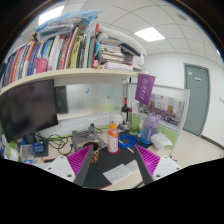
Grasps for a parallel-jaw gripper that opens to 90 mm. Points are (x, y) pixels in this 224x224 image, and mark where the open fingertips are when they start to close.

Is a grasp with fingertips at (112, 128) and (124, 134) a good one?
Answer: No

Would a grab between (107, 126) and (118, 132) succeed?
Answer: Yes

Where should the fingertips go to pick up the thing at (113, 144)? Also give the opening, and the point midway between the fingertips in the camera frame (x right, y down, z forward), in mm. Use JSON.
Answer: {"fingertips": [[105, 128], [120, 128]], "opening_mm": 83, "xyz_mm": [2, 96, 485]}

